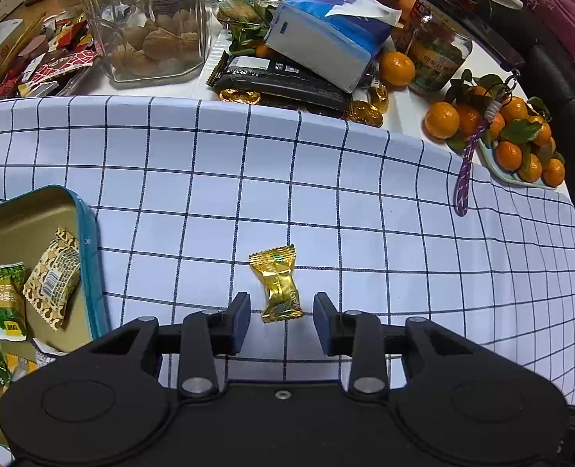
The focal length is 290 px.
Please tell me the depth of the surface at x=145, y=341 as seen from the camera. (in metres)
0.076
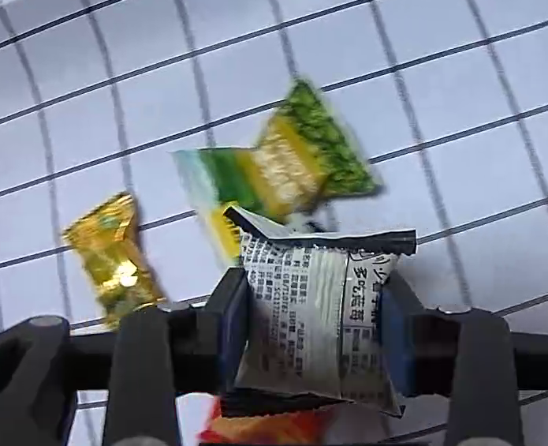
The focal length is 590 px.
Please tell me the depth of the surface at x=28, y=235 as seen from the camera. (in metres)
0.261
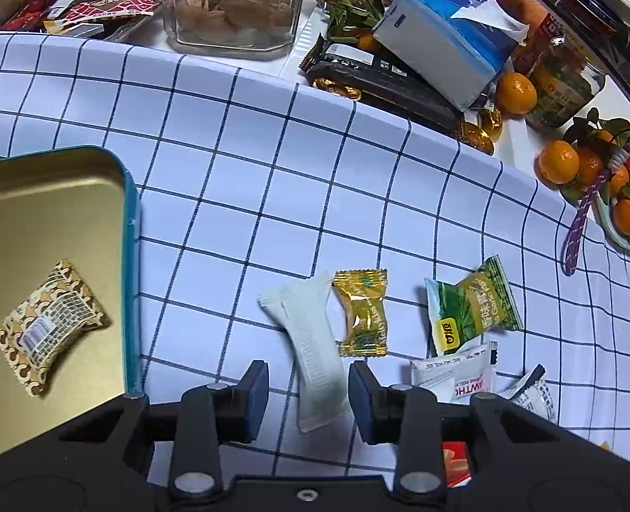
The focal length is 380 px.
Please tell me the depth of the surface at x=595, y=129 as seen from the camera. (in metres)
0.320
